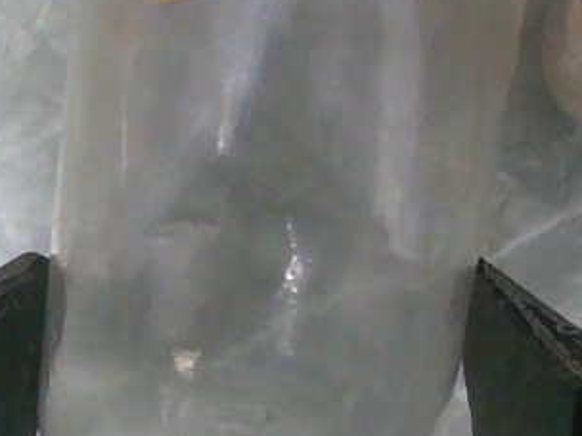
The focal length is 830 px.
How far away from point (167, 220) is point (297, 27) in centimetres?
3.4

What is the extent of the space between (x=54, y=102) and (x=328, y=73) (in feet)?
0.243

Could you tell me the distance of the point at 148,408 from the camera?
0.126 m

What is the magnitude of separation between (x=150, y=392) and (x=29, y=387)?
19 millimetres

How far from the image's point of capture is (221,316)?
0.124 m

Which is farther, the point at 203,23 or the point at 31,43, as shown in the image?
the point at 31,43

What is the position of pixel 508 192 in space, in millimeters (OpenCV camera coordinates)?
(50, -6, 191)

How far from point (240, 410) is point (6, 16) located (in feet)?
0.305

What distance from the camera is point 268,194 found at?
0.397 ft

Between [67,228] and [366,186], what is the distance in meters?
0.048

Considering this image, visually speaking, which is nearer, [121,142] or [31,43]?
[121,142]

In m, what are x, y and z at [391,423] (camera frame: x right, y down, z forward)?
(0.016, 0.032, 0.132)

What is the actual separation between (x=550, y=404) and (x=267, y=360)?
0.146ft

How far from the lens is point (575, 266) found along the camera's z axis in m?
0.199

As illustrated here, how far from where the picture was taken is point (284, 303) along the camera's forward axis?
12.4 centimetres

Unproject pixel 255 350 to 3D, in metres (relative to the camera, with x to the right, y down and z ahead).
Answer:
(-0.005, 0.020, 0.125)

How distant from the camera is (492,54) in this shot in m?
0.129

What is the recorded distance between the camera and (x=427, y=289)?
130 mm

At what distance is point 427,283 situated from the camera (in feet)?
0.426

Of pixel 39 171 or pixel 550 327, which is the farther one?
pixel 39 171

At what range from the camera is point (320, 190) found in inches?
4.79
